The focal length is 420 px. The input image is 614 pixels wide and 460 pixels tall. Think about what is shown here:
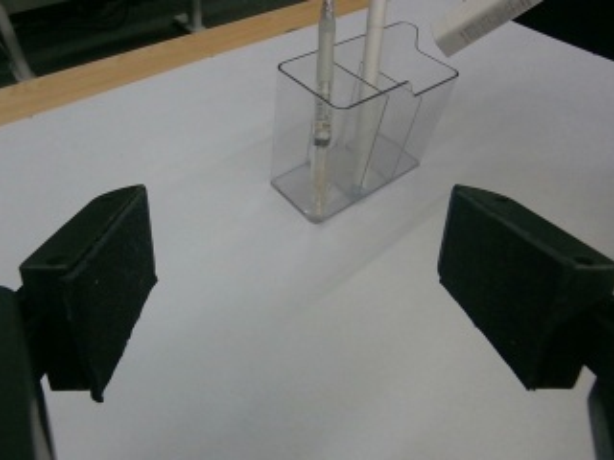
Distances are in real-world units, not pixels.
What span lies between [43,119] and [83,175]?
0.315 ft

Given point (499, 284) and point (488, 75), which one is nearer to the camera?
point (499, 284)

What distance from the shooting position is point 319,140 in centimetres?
26.3

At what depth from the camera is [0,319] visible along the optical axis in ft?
0.20

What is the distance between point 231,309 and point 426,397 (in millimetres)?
125

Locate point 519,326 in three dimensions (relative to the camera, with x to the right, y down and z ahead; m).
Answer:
(0.041, 0.019, 0.085)

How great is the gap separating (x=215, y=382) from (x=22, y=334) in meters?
0.19

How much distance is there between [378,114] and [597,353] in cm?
21.4

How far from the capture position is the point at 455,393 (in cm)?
24.4

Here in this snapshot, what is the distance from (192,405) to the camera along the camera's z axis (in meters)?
0.22

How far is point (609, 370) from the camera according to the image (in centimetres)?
7.3

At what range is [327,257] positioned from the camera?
0.977 ft

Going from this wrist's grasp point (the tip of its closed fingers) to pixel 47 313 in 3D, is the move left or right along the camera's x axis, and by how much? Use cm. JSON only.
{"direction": "left", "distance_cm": 4.4}

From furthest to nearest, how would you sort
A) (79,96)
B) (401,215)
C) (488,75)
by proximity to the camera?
(488,75), (79,96), (401,215)

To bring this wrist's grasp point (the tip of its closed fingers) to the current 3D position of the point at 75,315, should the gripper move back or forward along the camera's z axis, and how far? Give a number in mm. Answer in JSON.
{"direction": "back", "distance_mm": 46}

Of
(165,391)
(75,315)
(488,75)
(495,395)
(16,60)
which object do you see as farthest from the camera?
(16,60)

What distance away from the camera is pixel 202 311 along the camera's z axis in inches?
10.15

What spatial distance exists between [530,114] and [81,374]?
0.49 meters

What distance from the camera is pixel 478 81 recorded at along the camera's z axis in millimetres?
483

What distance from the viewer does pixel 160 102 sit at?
0.40 m

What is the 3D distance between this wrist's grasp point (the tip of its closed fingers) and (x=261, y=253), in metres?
0.18

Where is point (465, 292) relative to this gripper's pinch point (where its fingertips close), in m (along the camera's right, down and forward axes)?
(0.037, 0.008, -0.012)

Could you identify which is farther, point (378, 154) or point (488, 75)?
point (488, 75)

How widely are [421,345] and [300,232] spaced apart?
11.3 cm

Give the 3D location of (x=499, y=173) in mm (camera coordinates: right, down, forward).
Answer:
(168, -50, 381)

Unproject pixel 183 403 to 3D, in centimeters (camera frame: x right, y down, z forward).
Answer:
(-6.7, 9.5, 22.0)

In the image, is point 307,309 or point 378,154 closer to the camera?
point 307,309
